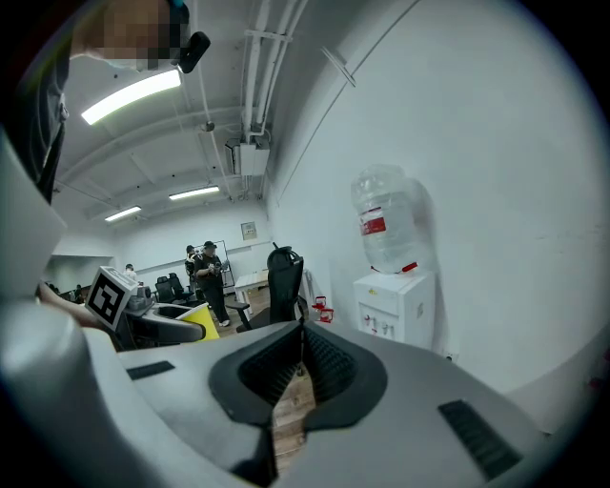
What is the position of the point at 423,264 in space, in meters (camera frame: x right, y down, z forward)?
(0.516, 0.077, 0.524)

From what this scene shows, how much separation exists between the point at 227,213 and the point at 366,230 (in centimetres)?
399.6

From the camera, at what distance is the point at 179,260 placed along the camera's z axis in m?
3.173

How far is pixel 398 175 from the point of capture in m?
0.498

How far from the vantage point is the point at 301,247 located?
203.8 cm

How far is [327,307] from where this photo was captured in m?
1.628

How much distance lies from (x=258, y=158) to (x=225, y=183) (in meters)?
1.329

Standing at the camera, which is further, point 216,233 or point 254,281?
point 216,233

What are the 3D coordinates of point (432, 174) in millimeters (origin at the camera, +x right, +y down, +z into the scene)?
(535, -304, 453)

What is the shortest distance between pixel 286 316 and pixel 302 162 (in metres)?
1.578

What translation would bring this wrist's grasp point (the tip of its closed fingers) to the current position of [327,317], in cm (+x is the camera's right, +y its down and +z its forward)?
(16.8, 46.8, 88.0)

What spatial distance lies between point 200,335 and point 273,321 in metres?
0.904

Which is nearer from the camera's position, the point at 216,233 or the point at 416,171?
the point at 416,171

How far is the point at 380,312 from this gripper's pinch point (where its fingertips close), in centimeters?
59.1

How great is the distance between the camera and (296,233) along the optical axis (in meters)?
2.087

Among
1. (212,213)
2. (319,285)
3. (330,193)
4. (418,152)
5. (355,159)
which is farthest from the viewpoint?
(212,213)

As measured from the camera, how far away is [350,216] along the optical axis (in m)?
1.011

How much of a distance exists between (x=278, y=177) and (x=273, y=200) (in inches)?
27.66

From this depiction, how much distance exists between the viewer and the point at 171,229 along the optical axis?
10.288 ft

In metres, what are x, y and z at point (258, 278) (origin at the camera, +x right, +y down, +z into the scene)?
(-0.651, 0.448, 1.938)

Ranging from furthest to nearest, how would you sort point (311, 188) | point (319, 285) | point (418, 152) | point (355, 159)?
1. point (319, 285)
2. point (311, 188)
3. point (355, 159)
4. point (418, 152)

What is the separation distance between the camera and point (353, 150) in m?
0.823

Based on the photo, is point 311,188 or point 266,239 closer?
point 311,188

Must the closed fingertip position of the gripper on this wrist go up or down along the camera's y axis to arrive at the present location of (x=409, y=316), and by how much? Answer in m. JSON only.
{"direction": "down", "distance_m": 0.211}

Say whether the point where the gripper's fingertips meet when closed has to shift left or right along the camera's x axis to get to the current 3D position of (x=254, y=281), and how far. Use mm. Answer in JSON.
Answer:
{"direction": "left", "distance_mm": 657}

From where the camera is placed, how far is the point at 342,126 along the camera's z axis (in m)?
0.838

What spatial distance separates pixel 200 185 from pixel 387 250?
393.6 cm
